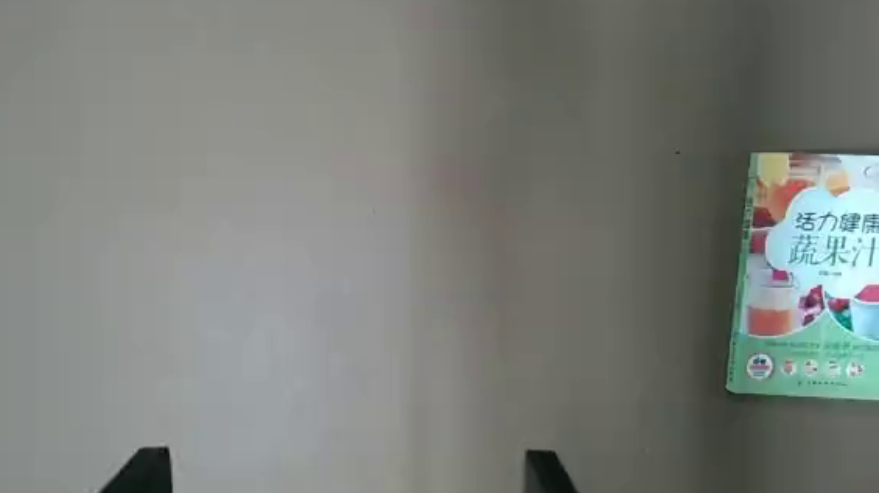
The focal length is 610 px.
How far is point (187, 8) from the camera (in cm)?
56.1
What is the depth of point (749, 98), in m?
0.578
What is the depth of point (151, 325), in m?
0.599
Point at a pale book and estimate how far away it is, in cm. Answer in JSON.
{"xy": [812, 269], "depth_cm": 58.8}
